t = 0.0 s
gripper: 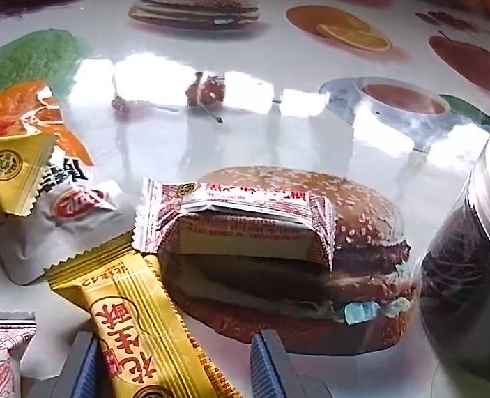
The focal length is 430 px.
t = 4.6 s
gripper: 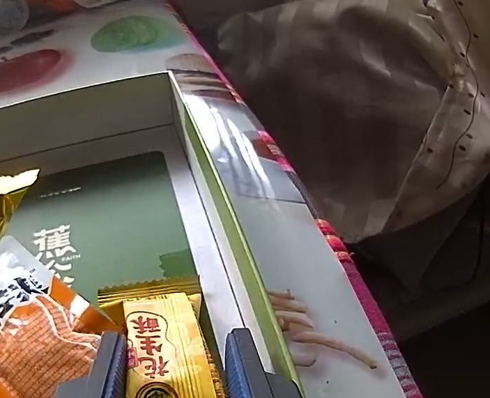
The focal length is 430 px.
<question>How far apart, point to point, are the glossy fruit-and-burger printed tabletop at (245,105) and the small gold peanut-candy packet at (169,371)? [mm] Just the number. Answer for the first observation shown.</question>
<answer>145</answer>
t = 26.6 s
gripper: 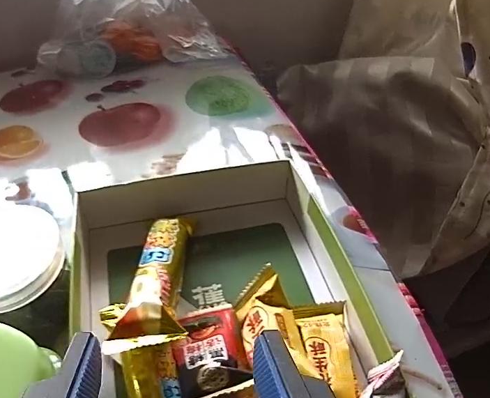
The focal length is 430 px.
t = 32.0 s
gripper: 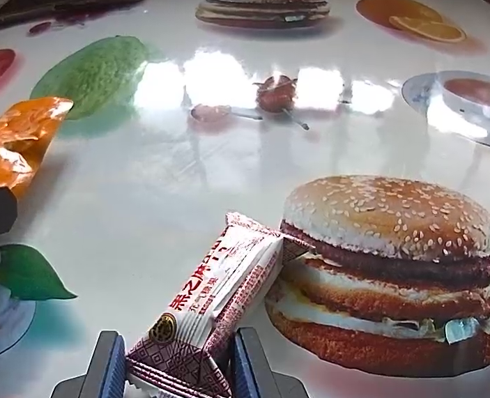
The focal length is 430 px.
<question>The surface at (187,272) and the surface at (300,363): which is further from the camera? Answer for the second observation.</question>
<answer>surface at (187,272)</answer>
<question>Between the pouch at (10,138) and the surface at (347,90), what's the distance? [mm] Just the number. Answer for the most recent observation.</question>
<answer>167</answer>
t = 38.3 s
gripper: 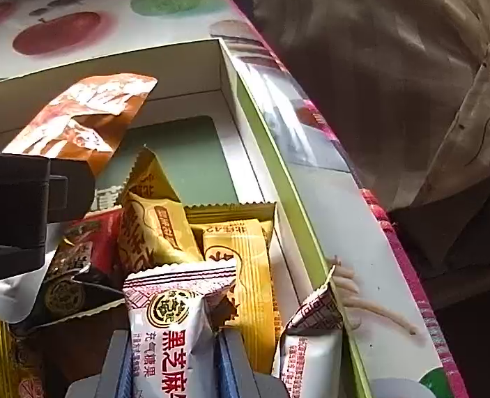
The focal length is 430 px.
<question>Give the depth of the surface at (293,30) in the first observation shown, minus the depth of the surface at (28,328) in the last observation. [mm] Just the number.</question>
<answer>158</answer>
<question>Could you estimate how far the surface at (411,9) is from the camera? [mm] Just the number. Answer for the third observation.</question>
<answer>604</answer>
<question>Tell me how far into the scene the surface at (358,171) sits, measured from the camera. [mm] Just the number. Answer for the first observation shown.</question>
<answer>191</answer>
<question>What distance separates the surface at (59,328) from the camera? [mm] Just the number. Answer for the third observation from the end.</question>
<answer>216</answer>
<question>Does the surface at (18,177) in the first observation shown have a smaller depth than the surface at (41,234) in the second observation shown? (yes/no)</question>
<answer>yes</answer>
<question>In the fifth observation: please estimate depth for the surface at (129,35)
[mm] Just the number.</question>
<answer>316</answer>
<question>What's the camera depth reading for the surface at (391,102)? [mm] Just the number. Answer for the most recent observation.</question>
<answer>497</answer>
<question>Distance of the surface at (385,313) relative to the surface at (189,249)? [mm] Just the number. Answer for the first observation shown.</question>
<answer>73</answer>
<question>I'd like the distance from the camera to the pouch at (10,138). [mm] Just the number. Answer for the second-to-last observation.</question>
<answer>175</answer>
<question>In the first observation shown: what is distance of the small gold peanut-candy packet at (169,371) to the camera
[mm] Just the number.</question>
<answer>103</answer>
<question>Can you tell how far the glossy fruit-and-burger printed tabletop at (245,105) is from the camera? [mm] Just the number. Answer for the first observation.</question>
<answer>215</answer>
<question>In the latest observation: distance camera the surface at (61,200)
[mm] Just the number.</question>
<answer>112</answer>
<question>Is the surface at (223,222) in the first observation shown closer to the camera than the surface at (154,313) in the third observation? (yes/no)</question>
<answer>yes</answer>
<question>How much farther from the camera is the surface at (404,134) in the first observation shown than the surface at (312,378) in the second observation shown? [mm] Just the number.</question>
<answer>73</answer>
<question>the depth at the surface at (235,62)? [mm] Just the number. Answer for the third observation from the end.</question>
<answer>513</answer>
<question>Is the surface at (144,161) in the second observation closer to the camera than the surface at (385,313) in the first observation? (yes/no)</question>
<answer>no</answer>
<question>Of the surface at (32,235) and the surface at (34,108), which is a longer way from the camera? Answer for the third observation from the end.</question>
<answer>surface at (34,108)</answer>
